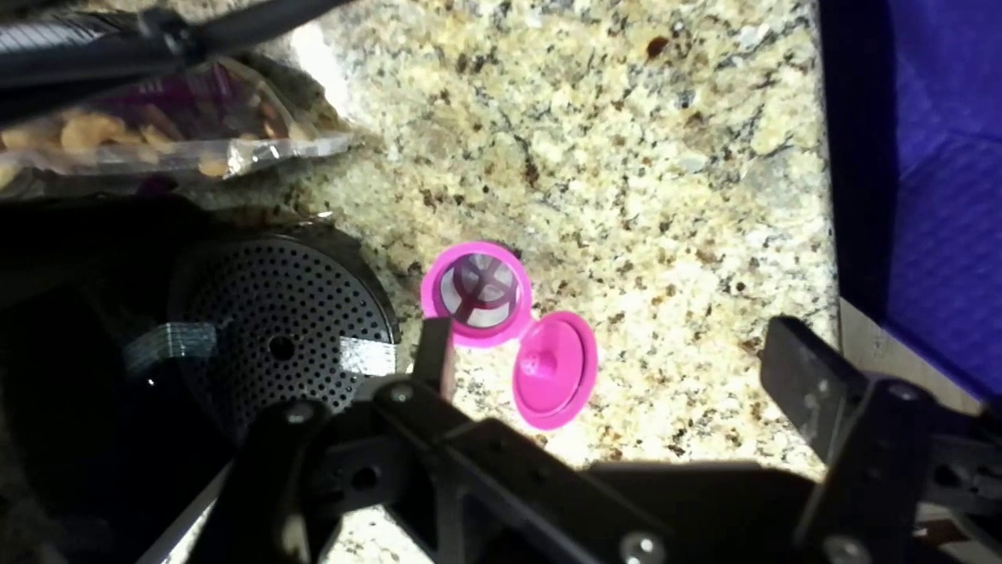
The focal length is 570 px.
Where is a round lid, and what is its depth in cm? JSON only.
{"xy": [558, 351], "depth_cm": 24.3}
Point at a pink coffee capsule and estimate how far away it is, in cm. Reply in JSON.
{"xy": [474, 284], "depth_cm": 30.1}
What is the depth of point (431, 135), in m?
0.292
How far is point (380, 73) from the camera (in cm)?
28.7
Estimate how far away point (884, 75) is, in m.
0.370
